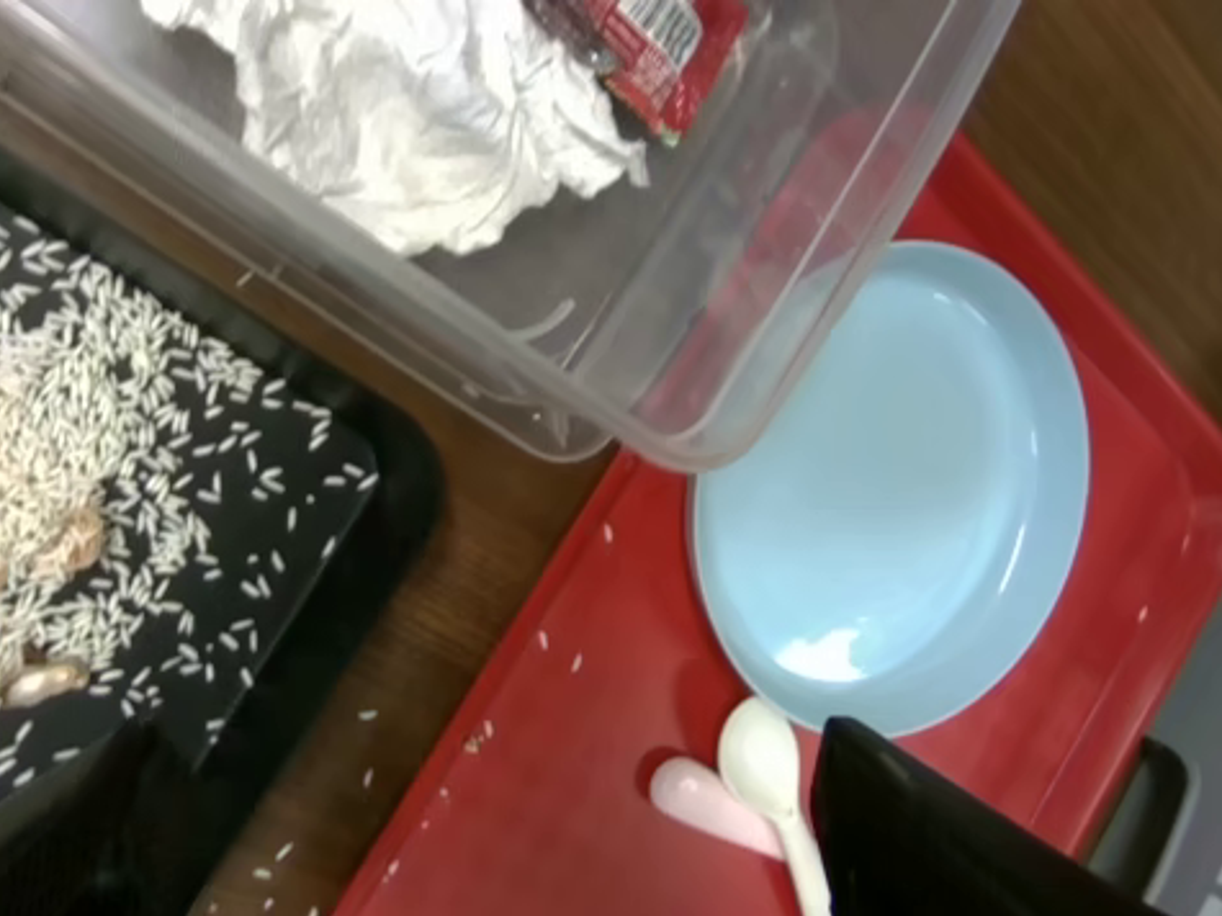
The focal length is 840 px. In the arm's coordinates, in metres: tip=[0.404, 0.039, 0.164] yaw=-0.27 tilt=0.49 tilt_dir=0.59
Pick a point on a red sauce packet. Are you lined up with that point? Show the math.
Red sauce packet: pixel (670, 37)
Where the gripper would land: (316, 525)
Offset right in the picture ≈ 0.109 m
Offset up in the picture ≈ 0.153 m
Picture right, in the arm's axes = (cos(yaw), sin(yaw)) = (cos(-0.27), sin(-0.27)) = (0.964, -0.267)
Picture up, in the arm's axes = (-sin(yaw), cos(yaw)) = (0.267, 0.964)
Move = offset right × picture right + offset up × picture up = 0.109 × (0.964, -0.267) + 0.153 × (0.267, 0.964) = (0.146, 0.118) m
Goal = tip + move = (0.404, 0.039) + (0.146, 0.118) = (0.550, 0.157) m
Length of the move = √(0.146² + 0.118²) = 0.188 m
Lined up (within 0.02 m)? 0.188 ≥ 0.02, so no
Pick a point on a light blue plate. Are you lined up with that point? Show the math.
Light blue plate: pixel (888, 526)
Where the gripper would land: (316, 525)
Offset right in the picture ≈ 0.222 m
Offset up in the picture ≈ -0.011 m
Picture right, in the arm's axes = (cos(yaw), sin(yaw)) = (cos(-0.27), sin(-0.27)) = (0.964, -0.267)
Picture up, in the arm's axes = (-sin(yaw), cos(yaw)) = (0.267, 0.964)
Move = offset right × picture right + offset up × picture up = 0.222 × (0.964, -0.267) + (-0.011) × (0.267, 0.964) = (0.211, -0.070) m
Goal = tip + move = (0.404, 0.039) + (0.211, -0.070) = (0.615, -0.031) m
Length of the move = √(0.211² + (-0.070)²) = 0.222 m
Lined up (within 0.02 m)? 0.222 ≥ 0.02, so no
